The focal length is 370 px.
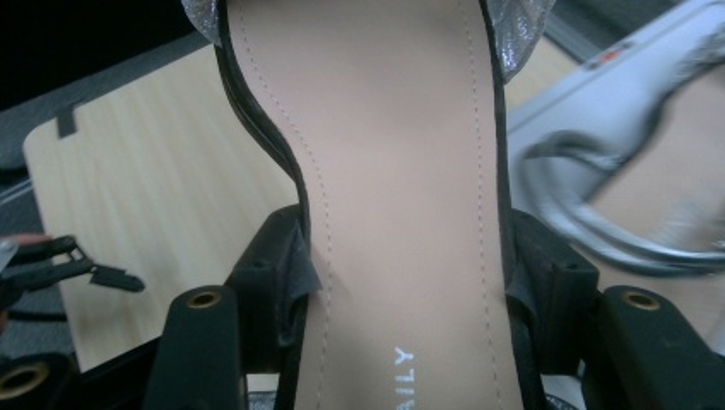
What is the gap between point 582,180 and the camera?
35.7 centimetres

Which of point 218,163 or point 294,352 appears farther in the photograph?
point 218,163

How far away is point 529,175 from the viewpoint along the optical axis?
362 mm

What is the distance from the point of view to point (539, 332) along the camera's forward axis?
0.07m

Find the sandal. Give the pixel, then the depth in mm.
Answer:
(402, 212), 86 mm

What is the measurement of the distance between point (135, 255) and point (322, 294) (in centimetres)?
35.9

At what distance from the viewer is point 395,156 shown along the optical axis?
91mm

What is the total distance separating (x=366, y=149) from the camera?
92mm

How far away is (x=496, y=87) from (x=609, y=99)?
1.266 feet

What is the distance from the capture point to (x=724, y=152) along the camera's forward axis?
14.13 inches

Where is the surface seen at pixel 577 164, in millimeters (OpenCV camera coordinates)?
(212, -39, 365)

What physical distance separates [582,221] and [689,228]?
0.09 metres

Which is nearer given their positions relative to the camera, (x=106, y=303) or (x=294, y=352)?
(x=294, y=352)

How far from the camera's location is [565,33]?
0.44 metres

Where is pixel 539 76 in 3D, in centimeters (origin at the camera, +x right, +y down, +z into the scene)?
(20.1, -14.5, 41.8)

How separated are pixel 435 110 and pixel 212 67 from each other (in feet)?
1.44

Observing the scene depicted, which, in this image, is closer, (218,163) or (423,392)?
(423,392)

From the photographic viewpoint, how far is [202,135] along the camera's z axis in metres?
0.42
